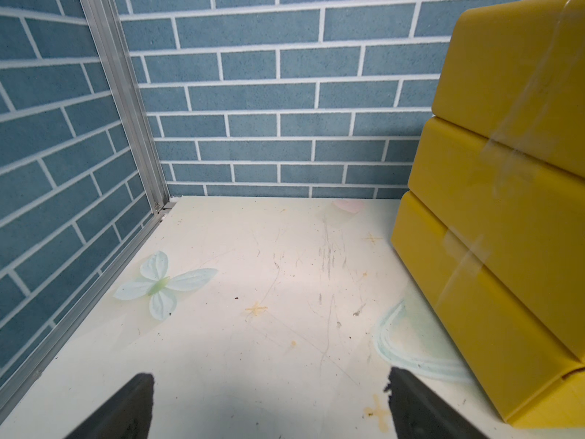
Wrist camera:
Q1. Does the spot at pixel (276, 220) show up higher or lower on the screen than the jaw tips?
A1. higher

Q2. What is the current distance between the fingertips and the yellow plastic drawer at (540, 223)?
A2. 181mm

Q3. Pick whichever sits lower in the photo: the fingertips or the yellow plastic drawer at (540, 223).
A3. the fingertips

